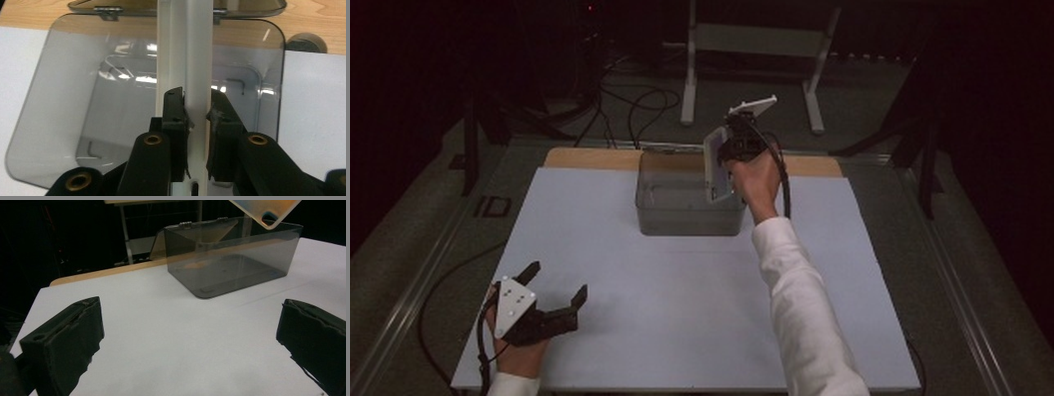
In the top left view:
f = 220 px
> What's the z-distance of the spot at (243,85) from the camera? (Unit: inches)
10.4 inches.
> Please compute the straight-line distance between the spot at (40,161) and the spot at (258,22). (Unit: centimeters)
25.6 centimeters.
